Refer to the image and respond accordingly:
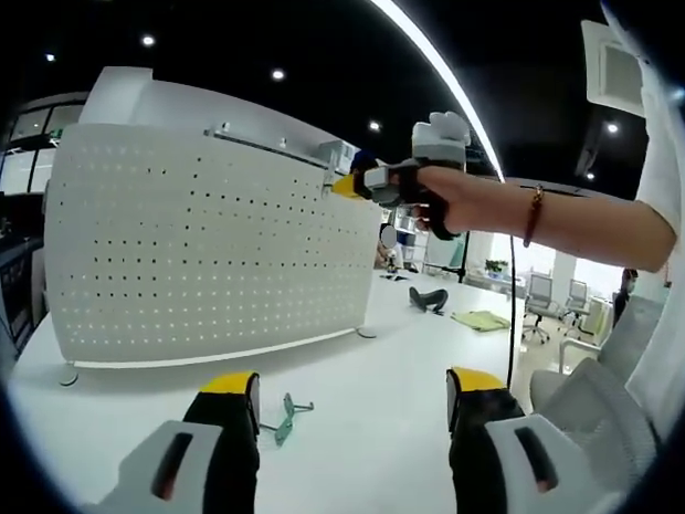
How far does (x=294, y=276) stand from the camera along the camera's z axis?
44.7cm

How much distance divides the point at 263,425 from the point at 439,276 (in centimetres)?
210.6

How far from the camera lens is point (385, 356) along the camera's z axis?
0.48 m

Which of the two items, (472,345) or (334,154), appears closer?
(472,345)

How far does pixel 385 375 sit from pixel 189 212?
1.442 feet

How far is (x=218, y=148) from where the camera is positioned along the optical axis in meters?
0.30

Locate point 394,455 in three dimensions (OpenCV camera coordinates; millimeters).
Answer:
(62, 242, 203)

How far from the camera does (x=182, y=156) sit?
26.2 cm

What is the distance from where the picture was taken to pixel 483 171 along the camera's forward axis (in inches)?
164.20

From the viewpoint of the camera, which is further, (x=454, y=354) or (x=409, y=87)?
(x=409, y=87)

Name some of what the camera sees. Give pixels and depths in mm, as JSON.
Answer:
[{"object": "white perforated mounting plate", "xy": [200, 253], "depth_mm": 314}, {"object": "green sheet", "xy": [481, 320], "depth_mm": 785}, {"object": "white table", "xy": [366, 391], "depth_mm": 344}]

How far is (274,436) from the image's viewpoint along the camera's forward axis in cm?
21.6

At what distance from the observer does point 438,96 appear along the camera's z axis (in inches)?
89.93

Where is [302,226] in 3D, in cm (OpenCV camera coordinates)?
(-7.7, -5.9, 43.8)

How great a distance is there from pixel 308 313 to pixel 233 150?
35.1 cm

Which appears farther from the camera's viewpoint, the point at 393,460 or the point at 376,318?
the point at 376,318

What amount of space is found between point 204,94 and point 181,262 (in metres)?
2.92

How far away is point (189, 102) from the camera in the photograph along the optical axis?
1820 mm
